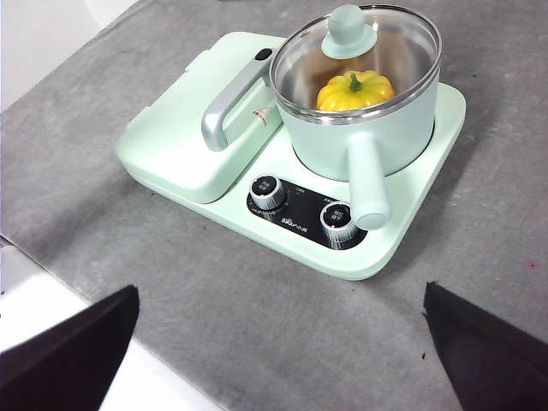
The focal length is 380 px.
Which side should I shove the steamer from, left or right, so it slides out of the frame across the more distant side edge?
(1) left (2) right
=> (2)
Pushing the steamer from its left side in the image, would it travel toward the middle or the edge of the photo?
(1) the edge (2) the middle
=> (1)
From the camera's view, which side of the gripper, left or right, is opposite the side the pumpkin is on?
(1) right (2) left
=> (2)
